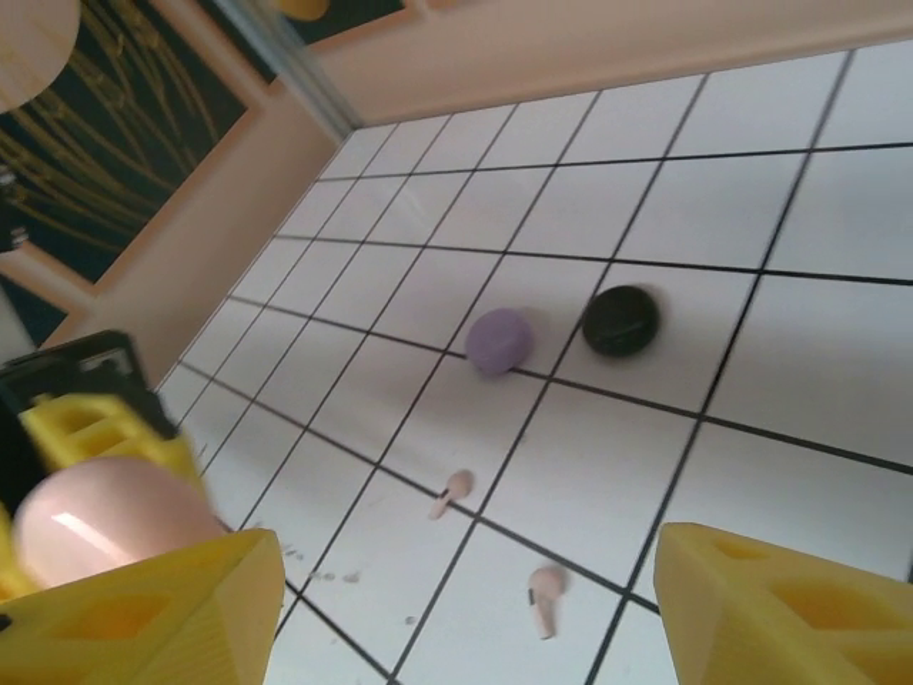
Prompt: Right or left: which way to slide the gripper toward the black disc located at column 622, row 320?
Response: right

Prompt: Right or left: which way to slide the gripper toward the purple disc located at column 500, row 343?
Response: right

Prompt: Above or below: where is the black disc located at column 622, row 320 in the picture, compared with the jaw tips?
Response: above

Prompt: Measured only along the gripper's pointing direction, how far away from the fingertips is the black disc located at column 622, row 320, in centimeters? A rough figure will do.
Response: 25 cm

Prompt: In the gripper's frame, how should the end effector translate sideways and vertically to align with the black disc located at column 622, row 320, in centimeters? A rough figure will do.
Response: 10 cm to the right, 7 cm down

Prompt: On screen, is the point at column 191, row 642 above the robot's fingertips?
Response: no

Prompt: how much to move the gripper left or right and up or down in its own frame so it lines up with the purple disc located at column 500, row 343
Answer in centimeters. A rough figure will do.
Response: 3 cm to the right, 10 cm down

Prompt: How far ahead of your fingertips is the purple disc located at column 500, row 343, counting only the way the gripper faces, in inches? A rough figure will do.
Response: 11 in

